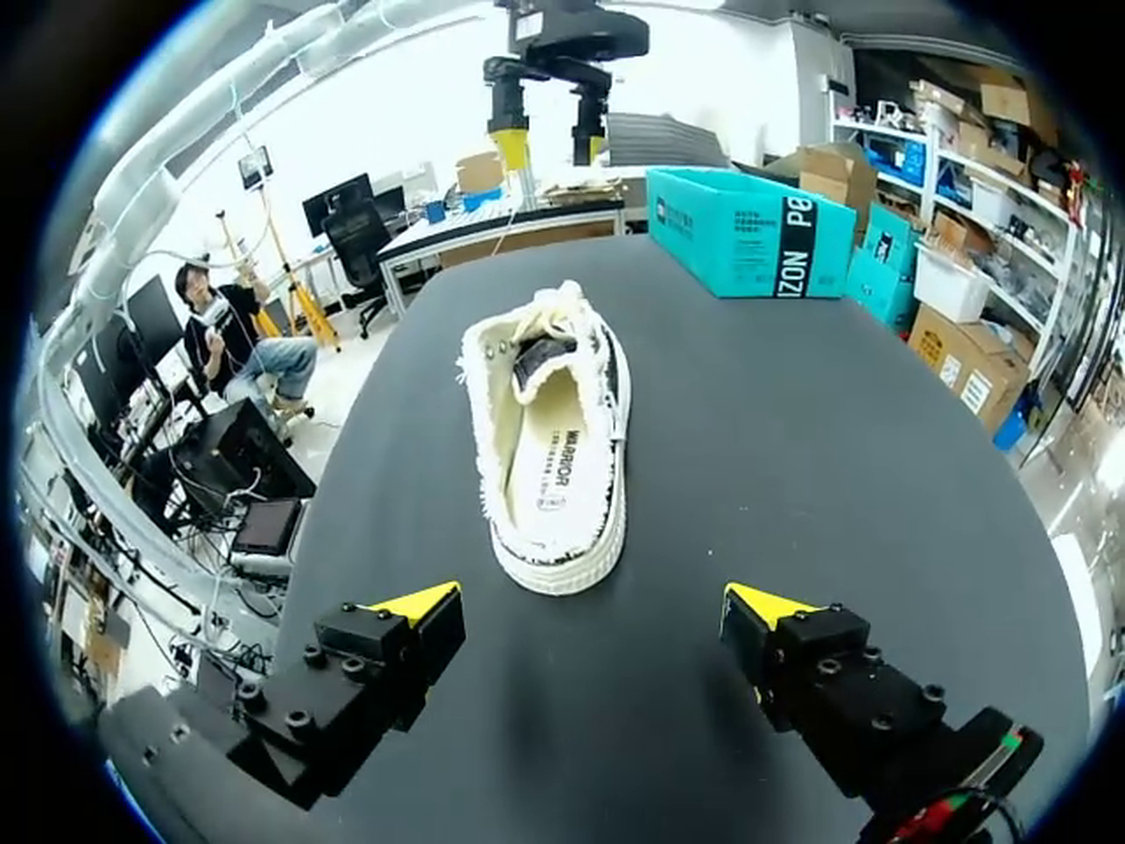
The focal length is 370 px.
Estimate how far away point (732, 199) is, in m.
0.335
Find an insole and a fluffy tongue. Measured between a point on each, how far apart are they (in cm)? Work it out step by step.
Insole: pixel (552, 466), depth ≈ 22.1 cm
Fluffy tongue: pixel (556, 359), depth ≈ 19.6 cm
Gap in the image plane ≈ 5.9 cm
Depth gap = 22.1 − 19.6 = 2.5 cm
Straight-line distance = √(gap in the image plane² + depth gap²) = √(5.9² + 2.5²) = 6.4 cm
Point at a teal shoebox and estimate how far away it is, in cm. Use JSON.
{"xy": [751, 236], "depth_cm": 36.9}
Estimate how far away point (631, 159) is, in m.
2.259
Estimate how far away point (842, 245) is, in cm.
36.7
